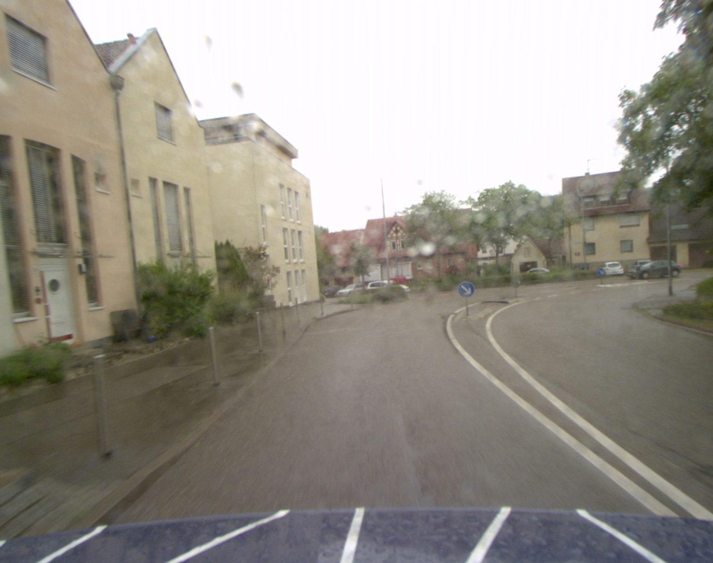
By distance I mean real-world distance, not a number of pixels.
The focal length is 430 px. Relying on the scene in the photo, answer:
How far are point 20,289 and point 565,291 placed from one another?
30378mm

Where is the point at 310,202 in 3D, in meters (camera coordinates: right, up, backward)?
(-3.54, 6.17, -33.92)

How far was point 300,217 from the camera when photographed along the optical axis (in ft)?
103

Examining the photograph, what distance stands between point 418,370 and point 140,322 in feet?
30.1

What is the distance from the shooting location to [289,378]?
26.1 ft

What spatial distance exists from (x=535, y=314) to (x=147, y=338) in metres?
14.3

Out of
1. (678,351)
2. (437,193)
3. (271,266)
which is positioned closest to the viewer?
(678,351)

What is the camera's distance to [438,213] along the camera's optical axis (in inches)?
1714

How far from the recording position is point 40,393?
7477 mm

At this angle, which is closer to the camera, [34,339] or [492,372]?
[492,372]

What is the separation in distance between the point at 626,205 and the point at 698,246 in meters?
8.29

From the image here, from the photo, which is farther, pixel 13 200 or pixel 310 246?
pixel 310 246

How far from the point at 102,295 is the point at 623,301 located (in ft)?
79.8

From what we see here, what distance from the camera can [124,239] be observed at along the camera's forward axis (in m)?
12.8

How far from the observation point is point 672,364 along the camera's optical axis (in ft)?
24.1

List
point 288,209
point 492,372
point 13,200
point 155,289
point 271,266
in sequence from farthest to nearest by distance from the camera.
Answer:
point 288,209
point 271,266
point 155,289
point 13,200
point 492,372

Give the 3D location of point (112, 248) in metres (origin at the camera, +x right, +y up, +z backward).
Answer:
(-6.91, 0.93, -12.37)

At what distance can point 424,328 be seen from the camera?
14.4 m

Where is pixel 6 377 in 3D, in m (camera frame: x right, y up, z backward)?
(-5.64, -1.56, -7.00)

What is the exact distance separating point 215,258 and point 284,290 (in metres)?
8.19

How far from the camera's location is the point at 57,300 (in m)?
10.6

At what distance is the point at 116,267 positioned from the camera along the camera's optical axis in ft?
41.0

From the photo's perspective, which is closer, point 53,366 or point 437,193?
point 53,366
